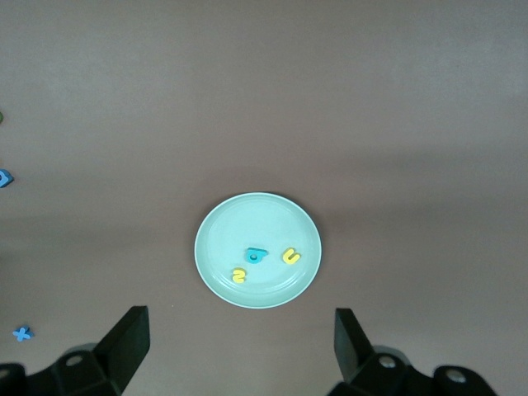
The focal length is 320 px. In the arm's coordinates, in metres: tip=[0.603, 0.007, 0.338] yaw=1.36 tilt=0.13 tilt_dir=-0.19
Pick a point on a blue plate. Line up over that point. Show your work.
Blue plate: pixel (257, 245)
Going straight down, the gripper lands at: (255, 183)
Error right in the picture ≈ 0.001 m
Error up in the picture ≈ -0.101 m
Picture right, in the arm's axes = (cos(yaw), sin(yaw)) = (cos(1.36), sin(1.36)) = (0.209, 0.978)
Picture up, in the arm's axes = (-sin(yaw), cos(yaw)) = (-0.978, 0.209)
Move = error right * picture right + error up * picture up = 0.001 * (0.209, 0.978) + (-0.101) * (-0.978, 0.209) = (0.099, -0.020) m
Goal = tip + move = (0.603, 0.007) + (0.099, -0.020) = (0.702, -0.013) m
Distance to move = sqrt(0.099^2 + (-0.020)^2) = 0.101 m
Lined up before moving (within 0.02 m)? 0.101 >= 0.02, so no
